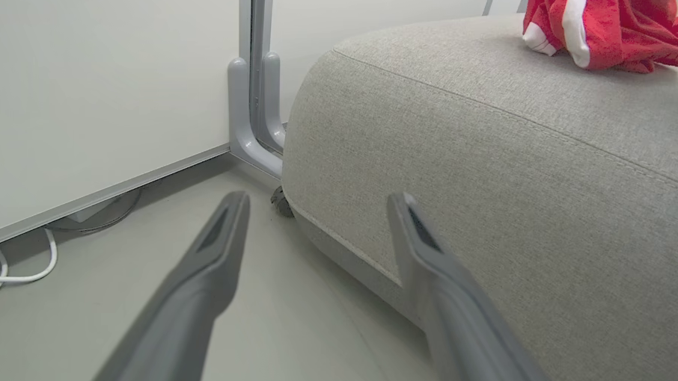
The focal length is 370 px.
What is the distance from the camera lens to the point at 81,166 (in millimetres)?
508

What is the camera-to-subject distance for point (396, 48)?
398 millimetres

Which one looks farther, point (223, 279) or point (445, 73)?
point (445, 73)

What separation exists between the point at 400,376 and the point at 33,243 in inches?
22.46

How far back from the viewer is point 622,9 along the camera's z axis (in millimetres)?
328

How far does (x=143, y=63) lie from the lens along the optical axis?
1.662 ft

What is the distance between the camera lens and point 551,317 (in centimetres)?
31.5

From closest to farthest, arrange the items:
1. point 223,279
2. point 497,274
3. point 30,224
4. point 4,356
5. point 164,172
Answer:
1. point 223,279
2. point 497,274
3. point 4,356
4. point 30,224
5. point 164,172

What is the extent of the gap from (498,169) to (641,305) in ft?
0.454

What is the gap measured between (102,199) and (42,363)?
9.33 inches

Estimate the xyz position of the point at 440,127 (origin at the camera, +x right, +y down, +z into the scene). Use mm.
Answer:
(93, -59, 337)

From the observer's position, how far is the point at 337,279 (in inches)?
22.87

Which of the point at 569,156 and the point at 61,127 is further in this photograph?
the point at 61,127

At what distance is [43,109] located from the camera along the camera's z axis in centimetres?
43.5

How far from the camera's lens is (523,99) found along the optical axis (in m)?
0.316

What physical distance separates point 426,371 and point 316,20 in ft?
2.156

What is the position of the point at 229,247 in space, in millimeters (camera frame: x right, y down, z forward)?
(-25, 13, 85)

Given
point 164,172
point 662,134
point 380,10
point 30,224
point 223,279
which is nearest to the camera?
point 223,279

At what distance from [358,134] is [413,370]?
12.28 inches

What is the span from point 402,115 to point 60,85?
0.420 meters

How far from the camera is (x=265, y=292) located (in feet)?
1.775

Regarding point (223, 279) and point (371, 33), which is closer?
point (223, 279)

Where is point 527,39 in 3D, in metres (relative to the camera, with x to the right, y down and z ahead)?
(0.193, -0.155, 0.370)
